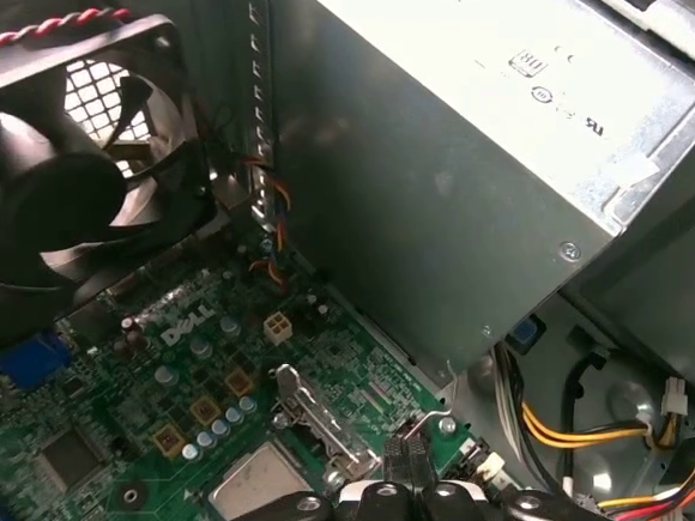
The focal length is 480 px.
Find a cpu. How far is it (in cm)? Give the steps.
Pixel: (258, 477)
Edge pixels: (211, 492), (298, 463)
Size in the image = sqrt((298 - 211)**2 + (492 - 463)**2) = 92 px
Real size ~ 3.6 cm
Depth = focal length * real size / size in the image = 480 * 3.6 / 92 = 18.8 cm
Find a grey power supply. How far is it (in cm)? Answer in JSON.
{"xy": [479, 161], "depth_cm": 13.1}
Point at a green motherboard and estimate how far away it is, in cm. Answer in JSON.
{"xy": [157, 377], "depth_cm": 21.0}
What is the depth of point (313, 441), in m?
0.212
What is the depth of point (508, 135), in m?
0.124
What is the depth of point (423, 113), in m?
0.135
